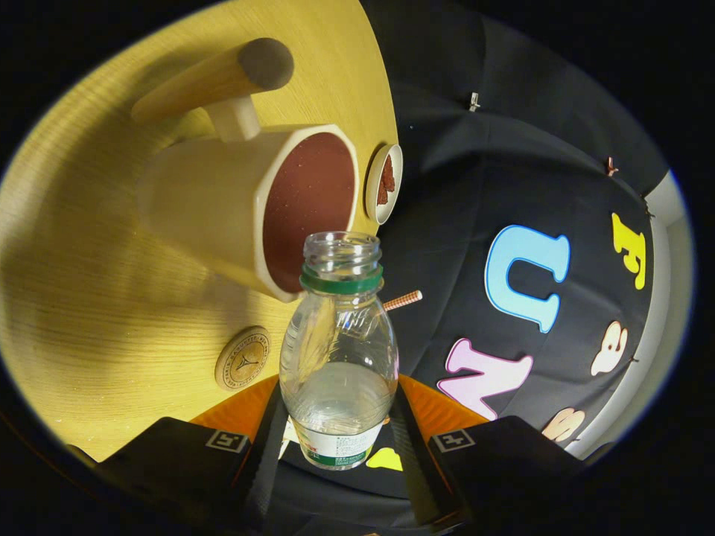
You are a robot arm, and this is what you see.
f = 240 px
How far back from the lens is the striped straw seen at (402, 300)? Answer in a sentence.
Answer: Seen from the camera, the striped straw seen at (402, 300) lies at a depth of 33.1 centimetres.
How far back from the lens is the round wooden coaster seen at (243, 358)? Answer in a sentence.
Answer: Seen from the camera, the round wooden coaster seen at (243, 358) lies at a depth of 23.2 centimetres.
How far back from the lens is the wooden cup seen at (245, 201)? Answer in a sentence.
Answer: Seen from the camera, the wooden cup seen at (245, 201) lies at a depth of 6.2 centimetres.
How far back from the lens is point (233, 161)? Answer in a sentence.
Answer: Seen from the camera, point (233, 161) lies at a depth of 6.5 centimetres.
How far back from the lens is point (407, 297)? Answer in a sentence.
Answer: Seen from the camera, point (407, 297) lies at a depth of 32.9 centimetres.
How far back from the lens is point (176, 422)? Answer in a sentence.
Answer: Seen from the camera, point (176, 422) lies at a depth of 5.6 centimetres.
